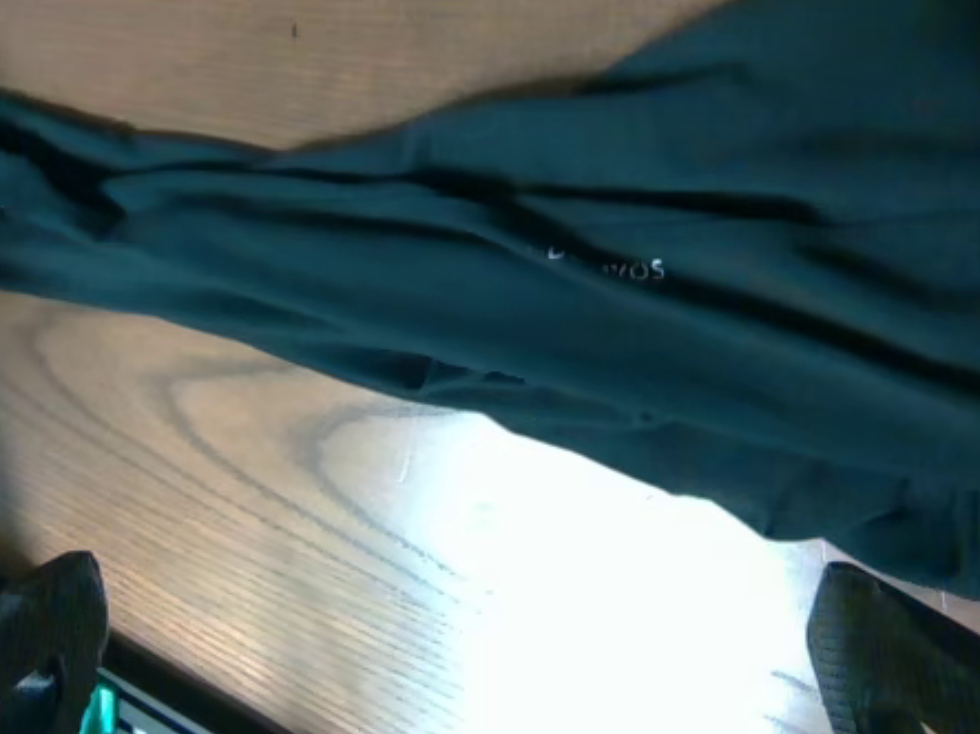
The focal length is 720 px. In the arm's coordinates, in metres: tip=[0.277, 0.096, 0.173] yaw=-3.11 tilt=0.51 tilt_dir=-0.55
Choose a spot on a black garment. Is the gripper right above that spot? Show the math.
Black garment: pixel (733, 266)
Going straight down, the gripper lands at: (668, 389)
Error right in the image ~ 0.018 m
Error up in the image ~ 0.041 m
Image right, in the arm's axes = (cos(yaw), sin(yaw)) = (cos(-3.11), sin(-3.11)) = (-1.000, -0.032)
Image up, in the arm's axes = (-sin(yaw), cos(yaw)) = (0.032, -1.000)
Move = error right * image right + error up * image up = 0.018 * (-1.000, -0.032) + 0.041 * (0.032, -1.000) = (-0.017, -0.042) m
Target = tip + move = (0.277, 0.096) + (-0.017, -0.042) = (0.260, 0.054) m
Distance to move = sqrt((-0.017)**2 + (-0.042)**2) = 0.045 m
Lined up (within 0.02 m)? 0.045 >= 0.02, so no
